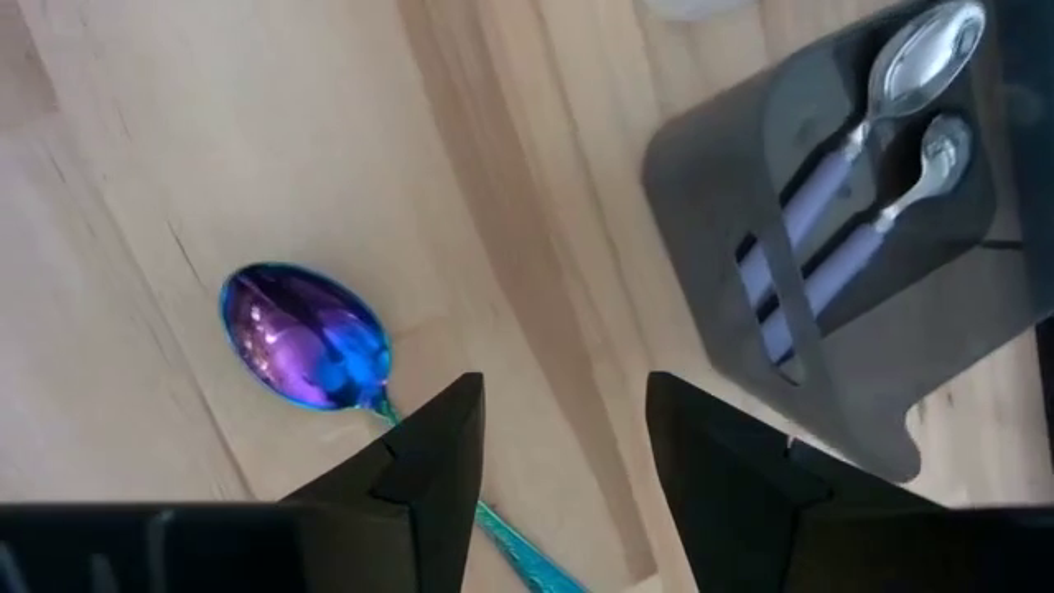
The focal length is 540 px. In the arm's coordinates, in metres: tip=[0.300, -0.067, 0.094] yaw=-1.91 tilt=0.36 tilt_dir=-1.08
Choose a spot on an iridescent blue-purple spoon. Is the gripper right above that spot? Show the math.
Iridescent blue-purple spoon: at (305, 336)
Going straight down, the gripper lands at: (485, 323)
Error right in the image ≈ -0.061 m
Error up in the image ≈ 0.002 m
Image right, in the arm's axes = (cos(yaw), sin(yaw)) = (cos(-1.91), sin(-1.91)) = (-0.333, -0.943)
Image up, in the arm's axes = (-sin(yaw), cos(yaw)) = (0.943, -0.333)
Move = error right × image right + error up × image up = -0.061 × (-0.333, -0.943) + 0.002 × (0.943, -0.333) = (0.022, 0.057) m
Goal = tip + move = (0.300, -0.067) + (0.022, 0.057) = (0.322, -0.010) m
Length of the move = √(0.022² + 0.057²) = 0.061 m
Lined up (within 0.02 m)? 0.061 ≥ 0.02, so no
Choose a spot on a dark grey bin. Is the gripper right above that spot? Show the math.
Dark grey bin: at (857, 196)
Going straight down, the gripper lands at: (485, 323)
Error right in the image ≈ 0.171 m
Error up in the image ≈ 0.053 m
Image right, in the arm's axes = (cos(yaw), sin(yaw)) = (cos(-1.91), sin(-1.91)) = (-0.333, -0.943)
Image up, in the arm's axes = (-sin(yaw), cos(yaw)) = (0.943, -0.333)
Move = error right × image right + error up × image up = 0.171 × (-0.333, -0.943) + 0.053 × (0.943, -0.333) = (-0.007, -0.179) m
Goal = tip + move = (0.300, -0.067) + (-0.007, -0.179) = (0.293, -0.246) m
Length of the move = √((-0.007)² + (-0.179)²) = 0.179 m
Lined up (within 0.02 m)? 0.179 ≥ 0.02, so no
